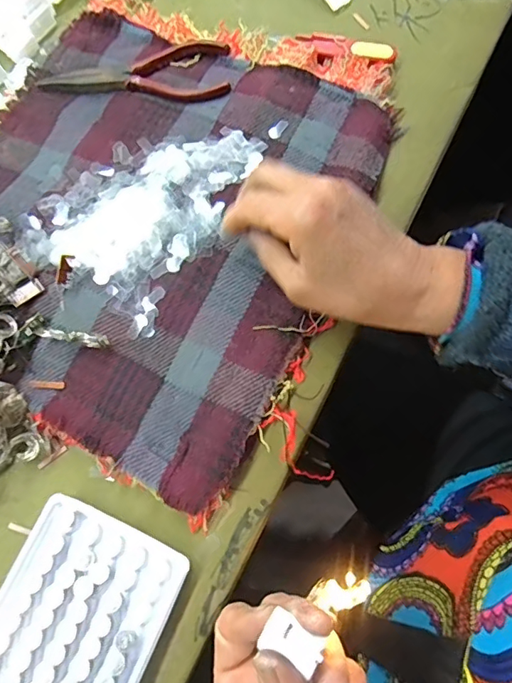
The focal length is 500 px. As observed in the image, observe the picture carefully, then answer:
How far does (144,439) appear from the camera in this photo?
1.010 ft

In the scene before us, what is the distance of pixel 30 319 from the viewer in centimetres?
33.6

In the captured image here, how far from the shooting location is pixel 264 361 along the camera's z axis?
319 millimetres

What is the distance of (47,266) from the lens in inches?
13.65

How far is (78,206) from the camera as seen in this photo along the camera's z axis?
36.3 centimetres

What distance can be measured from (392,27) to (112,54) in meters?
0.236

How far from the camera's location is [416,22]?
1.385ft

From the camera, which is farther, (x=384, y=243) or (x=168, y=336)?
(x=168, y=336)

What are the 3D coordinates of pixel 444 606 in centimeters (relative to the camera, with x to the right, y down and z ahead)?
(12.5, 17.6, 33.1)

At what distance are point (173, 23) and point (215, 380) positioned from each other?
31.0 cm

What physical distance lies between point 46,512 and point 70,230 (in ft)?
0.623

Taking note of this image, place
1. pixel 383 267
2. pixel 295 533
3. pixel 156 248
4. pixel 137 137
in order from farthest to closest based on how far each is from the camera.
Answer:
1. pixel 295 533
2. pixel 137 137
3. pixel 156 248
4. pixel 383 267

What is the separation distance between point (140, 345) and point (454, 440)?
1.123ft

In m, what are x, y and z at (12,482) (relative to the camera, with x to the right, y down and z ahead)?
(-0.159, 0.092, 0.324)

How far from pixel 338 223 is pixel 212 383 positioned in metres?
0.125

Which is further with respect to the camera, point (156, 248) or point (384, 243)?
point (156, 248)

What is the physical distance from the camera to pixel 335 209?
0.268 metres

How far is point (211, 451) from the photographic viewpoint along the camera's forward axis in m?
0.298

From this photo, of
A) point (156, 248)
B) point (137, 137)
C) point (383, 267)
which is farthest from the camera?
point (137, 137)

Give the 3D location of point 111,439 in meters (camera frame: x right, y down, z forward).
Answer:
(-0.090, 0.061, 0.311)

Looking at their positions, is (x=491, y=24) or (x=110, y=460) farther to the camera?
(x=491, y=24)

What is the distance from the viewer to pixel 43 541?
294mm

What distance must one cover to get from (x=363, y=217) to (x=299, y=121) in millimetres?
140
